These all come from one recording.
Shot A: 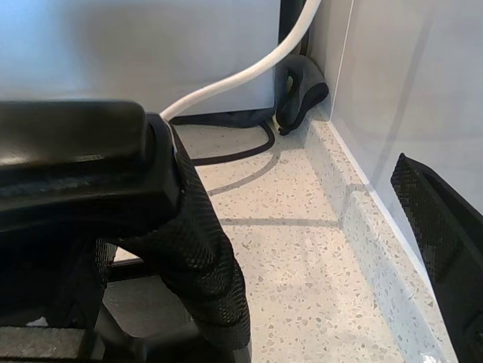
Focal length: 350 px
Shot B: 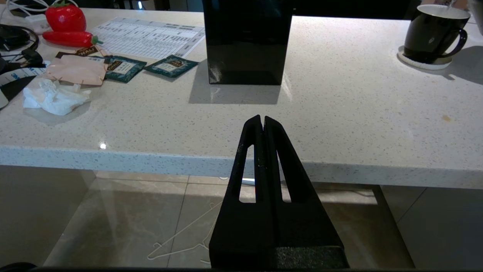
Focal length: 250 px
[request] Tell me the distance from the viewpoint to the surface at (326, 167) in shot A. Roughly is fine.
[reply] 319 mm.
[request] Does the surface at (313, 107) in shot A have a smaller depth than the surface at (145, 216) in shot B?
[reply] Yes.
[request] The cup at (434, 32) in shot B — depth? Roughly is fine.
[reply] 504 mm.
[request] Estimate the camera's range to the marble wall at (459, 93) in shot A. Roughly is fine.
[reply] 169 mm.
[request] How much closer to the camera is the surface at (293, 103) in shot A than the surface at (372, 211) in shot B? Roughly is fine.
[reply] 864 mm.
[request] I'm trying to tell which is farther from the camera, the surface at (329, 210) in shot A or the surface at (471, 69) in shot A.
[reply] The surface at (329, 210) in shot A.
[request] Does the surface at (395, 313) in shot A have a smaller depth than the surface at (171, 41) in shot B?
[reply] Yes.
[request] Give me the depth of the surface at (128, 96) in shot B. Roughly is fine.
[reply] 433 mm.
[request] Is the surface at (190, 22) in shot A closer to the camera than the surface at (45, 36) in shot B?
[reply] Yes.
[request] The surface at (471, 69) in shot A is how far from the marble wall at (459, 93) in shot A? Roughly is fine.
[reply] 13 mm.
